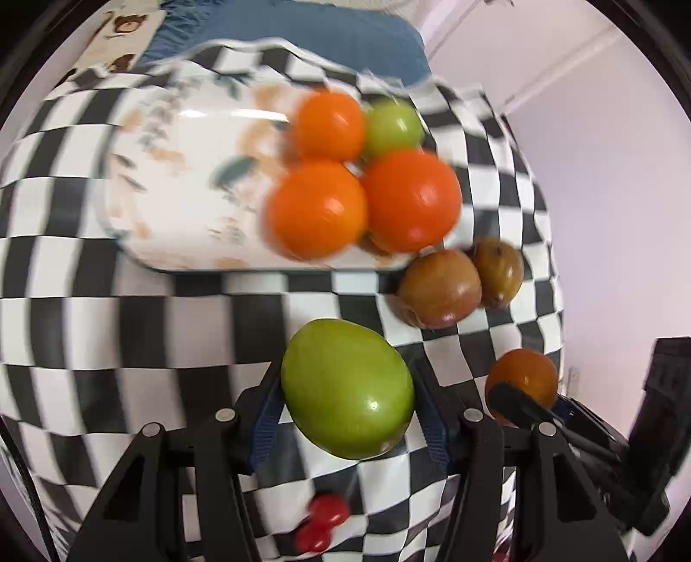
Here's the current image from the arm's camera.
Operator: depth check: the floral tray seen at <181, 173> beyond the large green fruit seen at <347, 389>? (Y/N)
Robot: Y.
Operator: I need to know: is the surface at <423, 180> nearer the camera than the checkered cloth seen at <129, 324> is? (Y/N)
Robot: N.
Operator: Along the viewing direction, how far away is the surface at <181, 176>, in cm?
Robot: 15.2 centimetres.
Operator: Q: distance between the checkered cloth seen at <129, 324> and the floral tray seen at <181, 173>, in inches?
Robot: 4.4 inches.
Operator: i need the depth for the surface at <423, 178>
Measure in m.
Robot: 0.162 metres.
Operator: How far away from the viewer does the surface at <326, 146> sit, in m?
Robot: 0.156 metres.
